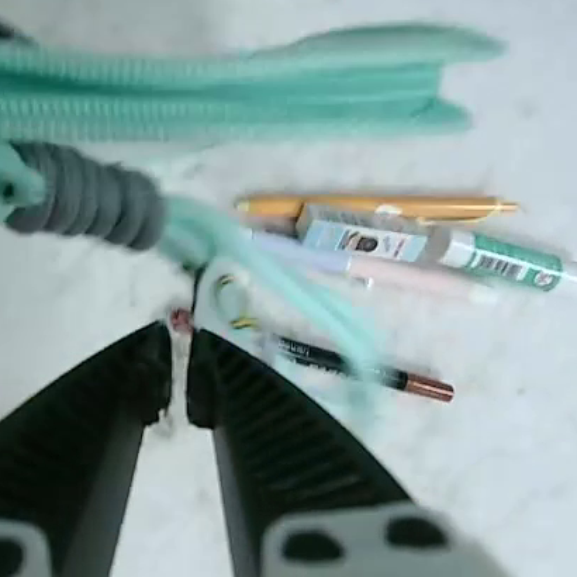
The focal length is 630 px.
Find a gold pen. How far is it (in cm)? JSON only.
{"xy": [424, 207], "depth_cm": 33.4}
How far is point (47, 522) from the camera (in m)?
0.082
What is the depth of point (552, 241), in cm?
35.1
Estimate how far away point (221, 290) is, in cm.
31.8
